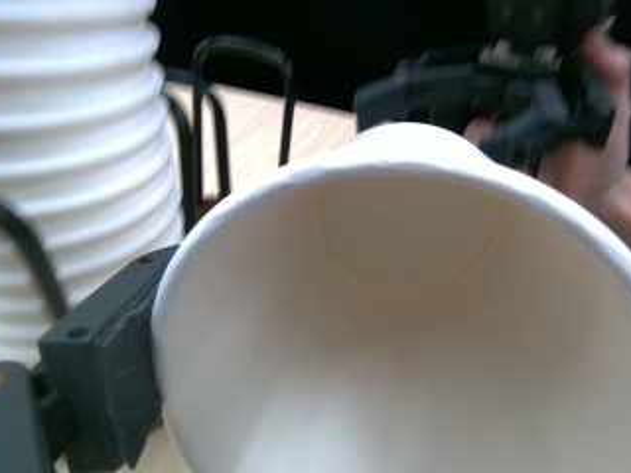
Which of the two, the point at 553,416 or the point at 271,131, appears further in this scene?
the point at 271,131

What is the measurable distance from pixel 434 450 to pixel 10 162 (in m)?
0.125

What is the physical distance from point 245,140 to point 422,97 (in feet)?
0.854

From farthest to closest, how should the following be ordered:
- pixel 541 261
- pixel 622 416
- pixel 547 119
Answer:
pixel 547 119 → pixel 541 261 → pixel 622 416

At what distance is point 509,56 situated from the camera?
0.246 meters

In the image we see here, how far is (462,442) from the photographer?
0.082 metres

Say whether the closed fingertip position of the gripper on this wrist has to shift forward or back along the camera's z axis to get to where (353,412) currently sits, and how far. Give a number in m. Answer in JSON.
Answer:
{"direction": "back", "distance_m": 0.019}

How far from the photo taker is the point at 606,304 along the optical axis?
61 mm

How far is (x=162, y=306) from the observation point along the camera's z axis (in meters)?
0.066

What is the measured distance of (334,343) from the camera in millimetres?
107

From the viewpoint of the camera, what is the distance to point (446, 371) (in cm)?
9.5

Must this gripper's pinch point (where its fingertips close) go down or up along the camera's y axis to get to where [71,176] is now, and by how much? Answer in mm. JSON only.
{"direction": "up", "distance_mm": 25}

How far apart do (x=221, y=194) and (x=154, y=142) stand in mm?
76

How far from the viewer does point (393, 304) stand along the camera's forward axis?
0.123 m

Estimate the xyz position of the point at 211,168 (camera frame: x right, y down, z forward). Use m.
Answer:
(-0.096, -0.064, 0.405)

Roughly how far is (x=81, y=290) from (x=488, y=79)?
23.4cm

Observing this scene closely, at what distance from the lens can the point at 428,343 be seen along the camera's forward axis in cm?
10.4

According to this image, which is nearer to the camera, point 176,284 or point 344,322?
point 176,284

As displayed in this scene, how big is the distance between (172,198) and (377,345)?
4.12 inches

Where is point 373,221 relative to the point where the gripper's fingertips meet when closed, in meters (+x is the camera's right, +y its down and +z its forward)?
(0.002, -0.012, 0.008)

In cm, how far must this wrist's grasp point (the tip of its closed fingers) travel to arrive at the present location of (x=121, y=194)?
8.3

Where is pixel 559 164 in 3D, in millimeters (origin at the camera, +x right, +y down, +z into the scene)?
(167, -49, 285)

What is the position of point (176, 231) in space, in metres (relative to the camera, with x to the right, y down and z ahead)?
(-0.057, -0.002, 0.179)

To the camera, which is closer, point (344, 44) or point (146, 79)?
point (146, 79)

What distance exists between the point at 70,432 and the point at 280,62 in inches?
9.29

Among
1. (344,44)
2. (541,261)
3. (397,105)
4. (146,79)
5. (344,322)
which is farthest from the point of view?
(344,44)

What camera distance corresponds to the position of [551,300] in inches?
3.09
